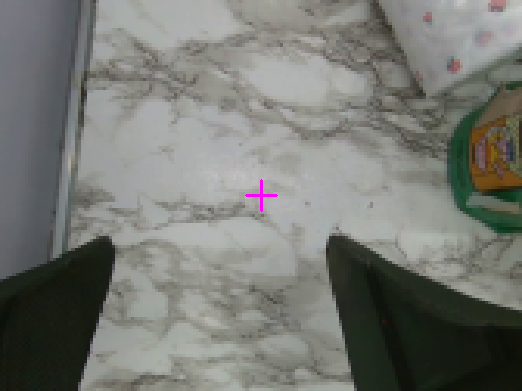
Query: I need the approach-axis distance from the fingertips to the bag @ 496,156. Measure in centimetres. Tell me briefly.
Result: 9.3 cm along the approach axis.
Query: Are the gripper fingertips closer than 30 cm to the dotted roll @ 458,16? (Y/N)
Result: Y
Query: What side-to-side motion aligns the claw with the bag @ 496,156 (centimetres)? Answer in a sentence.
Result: My estimate is 18.0 cm right.
